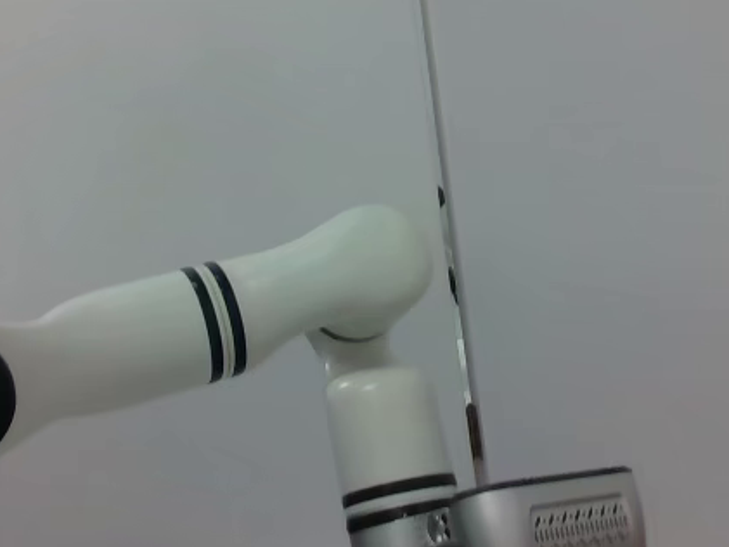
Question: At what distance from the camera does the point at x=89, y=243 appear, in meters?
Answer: 0.820m

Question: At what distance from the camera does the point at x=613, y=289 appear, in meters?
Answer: 0.815m

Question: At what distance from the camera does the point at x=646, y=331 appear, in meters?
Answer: 0.818m

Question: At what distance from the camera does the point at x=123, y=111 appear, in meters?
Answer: 0.803m

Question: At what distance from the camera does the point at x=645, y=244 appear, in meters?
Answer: 0.811m

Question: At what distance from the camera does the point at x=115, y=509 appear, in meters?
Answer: 0.839m

